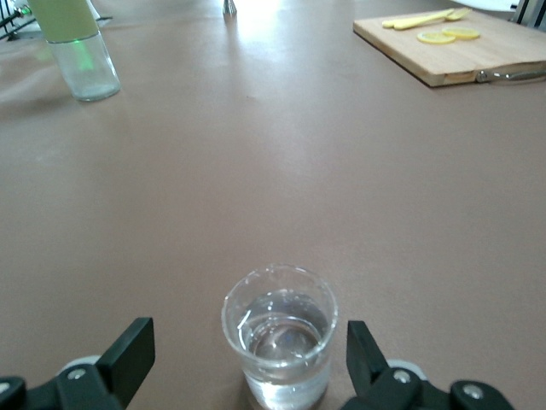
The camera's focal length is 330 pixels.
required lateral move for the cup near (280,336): right
